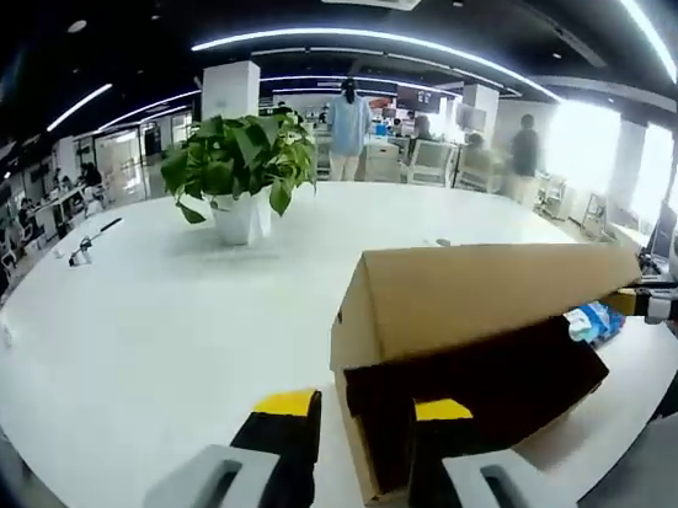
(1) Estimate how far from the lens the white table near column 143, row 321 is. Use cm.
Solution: 34.5
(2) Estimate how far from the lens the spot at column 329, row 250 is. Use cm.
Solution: 55.7
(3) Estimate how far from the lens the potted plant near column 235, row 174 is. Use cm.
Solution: 44.5
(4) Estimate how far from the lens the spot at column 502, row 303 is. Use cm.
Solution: 9.3
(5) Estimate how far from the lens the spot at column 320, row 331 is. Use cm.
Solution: 35.3
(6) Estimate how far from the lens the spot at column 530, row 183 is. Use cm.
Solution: 288.7
